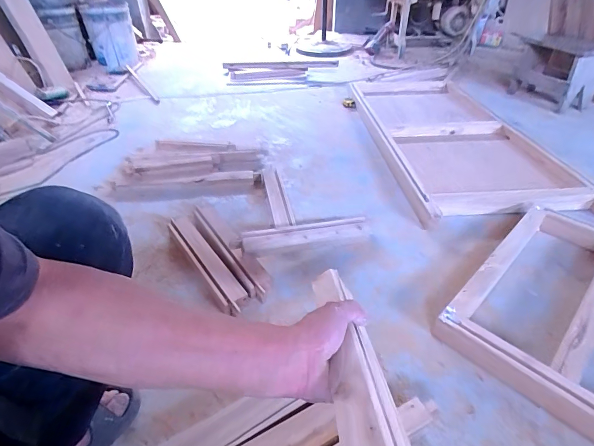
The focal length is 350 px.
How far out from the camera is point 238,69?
8.390 ft

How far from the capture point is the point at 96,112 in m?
1.850

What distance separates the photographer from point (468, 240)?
0.970 m

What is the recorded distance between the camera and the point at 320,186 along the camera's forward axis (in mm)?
1215

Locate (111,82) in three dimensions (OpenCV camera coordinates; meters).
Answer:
(-1.233, -0.931, 2.311)

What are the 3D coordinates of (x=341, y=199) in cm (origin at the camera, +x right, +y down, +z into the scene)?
(14.6, -7.9, 113.8)

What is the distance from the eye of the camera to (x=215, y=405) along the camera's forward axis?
0.604 meters

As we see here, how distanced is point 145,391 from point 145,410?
3.1 cm

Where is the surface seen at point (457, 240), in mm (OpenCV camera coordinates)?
(446, 47, 965)

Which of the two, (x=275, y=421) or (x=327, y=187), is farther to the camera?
(x=327, y=187)

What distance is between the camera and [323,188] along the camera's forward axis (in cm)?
119.6

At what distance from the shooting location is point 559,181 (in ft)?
3.949

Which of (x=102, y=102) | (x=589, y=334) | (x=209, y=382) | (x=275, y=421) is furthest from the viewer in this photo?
(x=102, y=102)

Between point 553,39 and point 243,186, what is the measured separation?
157.4 cm

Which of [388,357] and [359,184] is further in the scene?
[359,184]

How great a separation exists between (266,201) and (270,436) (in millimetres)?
722

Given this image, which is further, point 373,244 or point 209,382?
point 373,244

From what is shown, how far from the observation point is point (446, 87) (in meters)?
1.937

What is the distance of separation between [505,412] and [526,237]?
490 mm

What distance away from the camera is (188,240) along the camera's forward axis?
0.937 meters

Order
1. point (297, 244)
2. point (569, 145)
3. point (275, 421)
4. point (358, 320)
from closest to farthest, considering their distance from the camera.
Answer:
point (358, 320)
point (275, 421)
point (297, 244)
point (569, 145)

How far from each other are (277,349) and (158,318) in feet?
0.357

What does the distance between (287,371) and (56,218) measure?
27.8 centimetres
